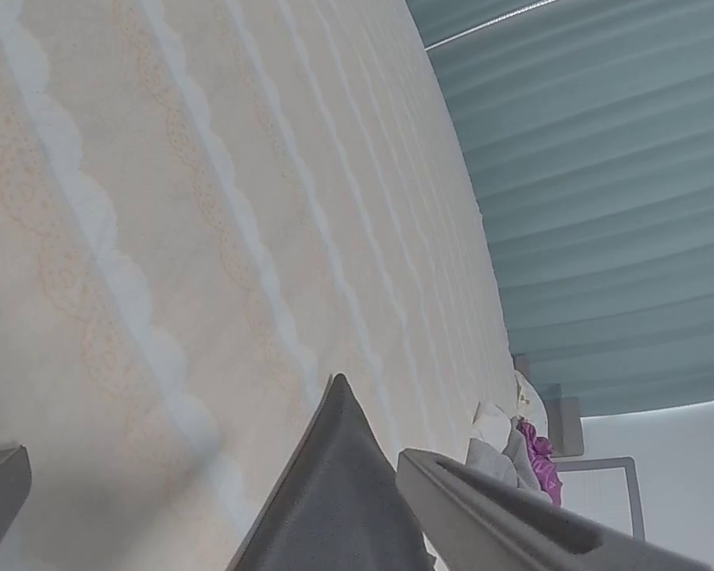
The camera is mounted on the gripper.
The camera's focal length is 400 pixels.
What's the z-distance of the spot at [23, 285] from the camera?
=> 82 millimeters.
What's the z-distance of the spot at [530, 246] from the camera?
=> 1646 millimeters.
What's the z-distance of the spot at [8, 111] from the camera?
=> 81 millimeters.
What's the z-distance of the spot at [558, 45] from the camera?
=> 1308 millimeters.
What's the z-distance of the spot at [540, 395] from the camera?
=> 1941 millimeters.
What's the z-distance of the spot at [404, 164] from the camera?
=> 491 millimeters.
